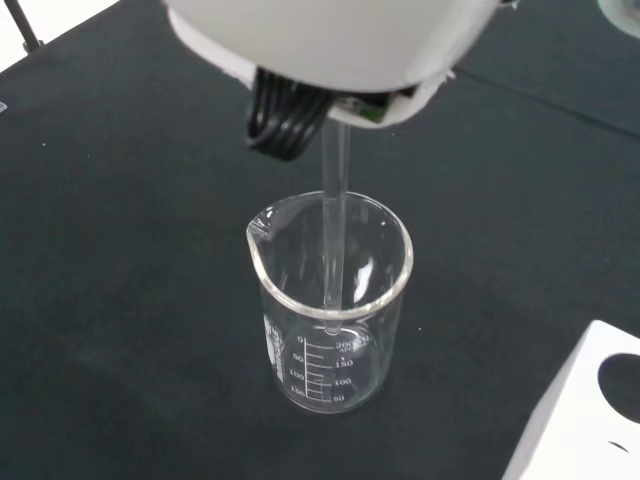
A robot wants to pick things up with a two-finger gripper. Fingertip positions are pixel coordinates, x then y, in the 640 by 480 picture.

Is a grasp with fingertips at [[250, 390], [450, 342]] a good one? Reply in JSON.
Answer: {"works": false, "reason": "slips"}

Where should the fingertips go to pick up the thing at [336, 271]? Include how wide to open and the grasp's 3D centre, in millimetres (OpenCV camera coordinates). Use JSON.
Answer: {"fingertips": [[228, 283], [425, 287]], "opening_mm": 90, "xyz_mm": [2, 20, 279]}

